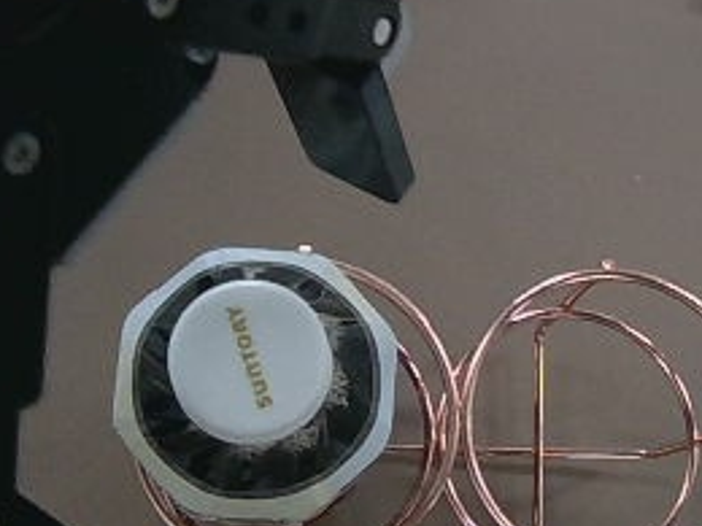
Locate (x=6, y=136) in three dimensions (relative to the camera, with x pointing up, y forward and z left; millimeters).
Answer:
(15, 153, 40)

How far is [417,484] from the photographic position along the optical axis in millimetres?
449

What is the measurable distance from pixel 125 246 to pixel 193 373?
214 mm

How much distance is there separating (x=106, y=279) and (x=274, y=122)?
0.280 feet

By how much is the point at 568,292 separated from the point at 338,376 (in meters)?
0.225

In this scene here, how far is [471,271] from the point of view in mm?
478

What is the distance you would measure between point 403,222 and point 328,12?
28.7cm

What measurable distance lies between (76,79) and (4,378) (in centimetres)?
4.1

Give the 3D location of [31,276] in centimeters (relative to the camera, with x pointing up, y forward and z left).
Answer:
(-0.2, 16.4, 4.0)

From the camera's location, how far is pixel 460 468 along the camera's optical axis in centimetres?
45.8

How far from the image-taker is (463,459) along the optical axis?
45.8 centimetres

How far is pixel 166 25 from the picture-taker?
0.164 meters

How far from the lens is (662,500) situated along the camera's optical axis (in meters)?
0.468

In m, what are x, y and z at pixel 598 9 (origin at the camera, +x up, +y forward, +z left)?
(0.104, 0.513, -0.102)

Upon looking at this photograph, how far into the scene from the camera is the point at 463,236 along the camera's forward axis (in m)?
0.481

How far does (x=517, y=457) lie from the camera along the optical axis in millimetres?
462

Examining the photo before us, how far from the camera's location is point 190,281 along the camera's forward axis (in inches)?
10.81
